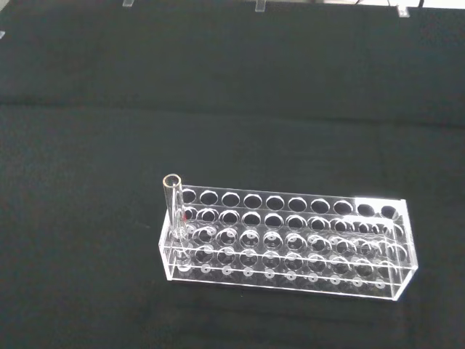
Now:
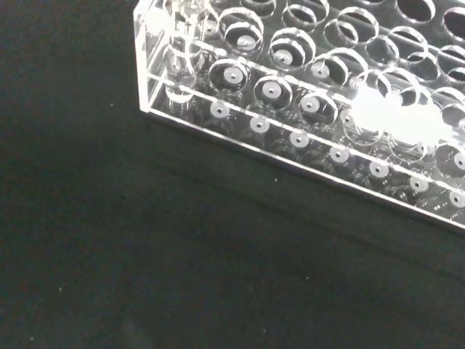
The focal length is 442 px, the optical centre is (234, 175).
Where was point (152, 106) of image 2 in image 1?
[173, 277]
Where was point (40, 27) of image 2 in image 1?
[111, 253]
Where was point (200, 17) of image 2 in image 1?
[185, 235]
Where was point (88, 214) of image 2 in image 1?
[154, 339]
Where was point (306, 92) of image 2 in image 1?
[241, 251]
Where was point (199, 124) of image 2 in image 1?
[197, 279]
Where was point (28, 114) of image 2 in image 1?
[115, 298]
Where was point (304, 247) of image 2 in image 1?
[263, 327]
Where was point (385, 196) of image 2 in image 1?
[299, 290]
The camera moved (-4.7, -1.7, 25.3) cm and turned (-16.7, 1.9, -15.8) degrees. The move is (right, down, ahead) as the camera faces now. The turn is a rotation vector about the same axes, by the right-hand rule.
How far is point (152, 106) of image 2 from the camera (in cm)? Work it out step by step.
Same point in image 1: (173, 277)
Lens distortion: small
With the camera's turn undone = (173, 277) rotated by (16.7, -1.9, 15.8) degrees = (152, 126)
Disparity in y = 126 − 106 = 20 px
Pixels from centre = 126 − 175 = -49 px
Depth = (focal length × move down − pixels from centre × move ahead) / disparity = (442 × (-1.7) − (-49) × 25.3) / 20 = (-751.4 − (-1239.7)) / 20 = 488.3 / 20 = 24.4 cm
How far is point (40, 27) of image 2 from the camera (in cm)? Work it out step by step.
Same point in image 1: (111, 253)
Lens distortion: small
With the camera's turn undone = (111, 253) rotated by (16.7, -1.9, 15.8) degrees = (96, 86)
Disparity in y = 86 − 27 = 59 px
Pixels from centre = 86 − 175 = -89 px
Depth = (focal length × move down − pixels from centre × move ahead) / disparity = (442 × (-1.7) − (-89) × 25.3) / 59 = (-751.4 − (-2251.7)) / 59 = 1500.3 / 59 = 25.4 cm
